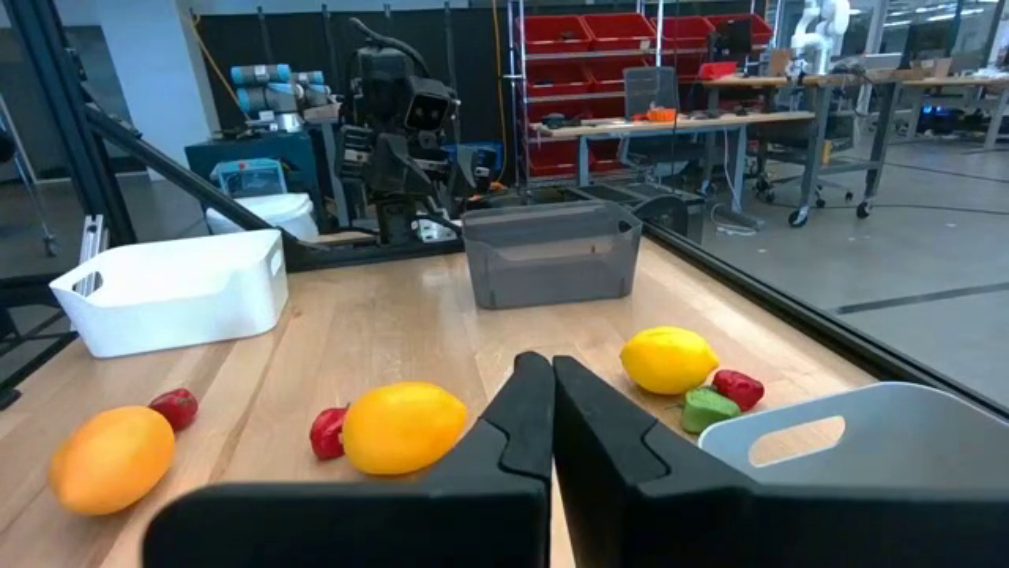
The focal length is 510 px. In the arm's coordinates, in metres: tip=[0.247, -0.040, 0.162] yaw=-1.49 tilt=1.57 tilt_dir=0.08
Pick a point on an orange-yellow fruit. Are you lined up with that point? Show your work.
Orange-yellow fruit: at (111, 463)
Going straight down, the gripper lands: below the picture
Error right in the picture ≈ -0.258 m
Error up in the picture ≈ 0.148 m
Picture right, in the arm's axes = (cos(yaw), sin(yaw)) = (cos(-1.49), sin(-1.49)) = (0.081, -0.997)
Picture up, in the arm's axes = (-sin(yaw), cos(yaw)) = (0.997, 0.081)
Move = error right × picture right + error up × picture up = -0.258 × (0.081, -0.997) + 0.148 × (0.997, 0.081) = (0.127, 0.269) m
Goal = tip + move = (0.247, -0.040) + (0.127, 0.269) = (0.374, 0.229) m
Length of the move = √(0.127² + 0.269²) = 0.297 m
Lined up (within 0.02 m)? 0.297 ≥ 0.02, so no
